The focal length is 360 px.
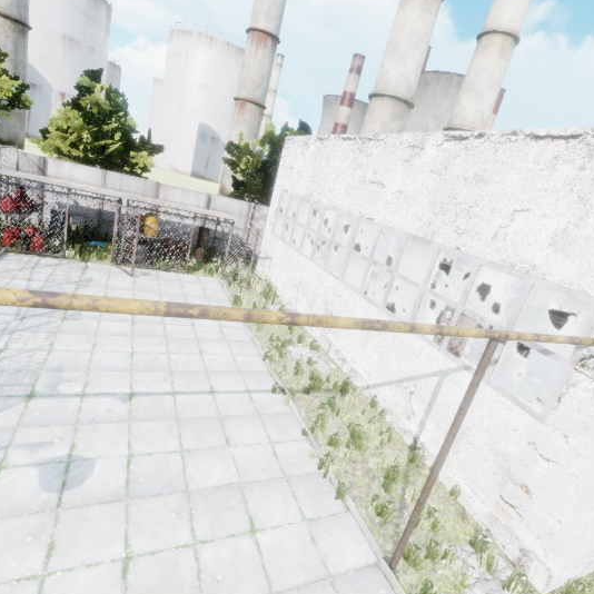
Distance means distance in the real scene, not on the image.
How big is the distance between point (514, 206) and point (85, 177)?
2111 centimetres

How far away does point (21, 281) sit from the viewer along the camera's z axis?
1283cm

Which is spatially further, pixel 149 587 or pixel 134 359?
pixel 134 359

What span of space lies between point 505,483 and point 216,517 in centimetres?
567

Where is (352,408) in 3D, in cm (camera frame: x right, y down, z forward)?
(162, 327, 1053)

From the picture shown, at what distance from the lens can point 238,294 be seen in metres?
16.7

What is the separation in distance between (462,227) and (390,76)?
58.0 feet

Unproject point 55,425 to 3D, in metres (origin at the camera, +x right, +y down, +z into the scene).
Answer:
(-4.90, 2.59, 7.26)

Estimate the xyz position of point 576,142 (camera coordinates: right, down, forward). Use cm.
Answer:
(522, -288, 658)

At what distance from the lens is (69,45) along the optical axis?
7843cm

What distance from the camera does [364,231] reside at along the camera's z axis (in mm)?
23744

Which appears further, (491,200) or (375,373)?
(375,373)

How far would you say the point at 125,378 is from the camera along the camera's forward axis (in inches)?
362

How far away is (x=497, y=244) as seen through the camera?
781cm

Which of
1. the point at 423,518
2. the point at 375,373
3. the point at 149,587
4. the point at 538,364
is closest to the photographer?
the point at 149,587

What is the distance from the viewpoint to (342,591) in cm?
567

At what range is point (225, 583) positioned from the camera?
5.35m

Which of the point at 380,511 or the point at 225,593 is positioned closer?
the point at 225,593

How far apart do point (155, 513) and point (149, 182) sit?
19429 mm

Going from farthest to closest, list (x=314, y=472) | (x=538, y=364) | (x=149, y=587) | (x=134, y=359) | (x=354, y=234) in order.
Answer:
(x=538, y=364), (x=354, y=234), (x=134, y=359), (x=314, y=472), (x=149, y=587)

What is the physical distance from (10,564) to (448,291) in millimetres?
15292

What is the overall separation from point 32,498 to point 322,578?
4791 millimetres

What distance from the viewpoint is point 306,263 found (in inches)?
627
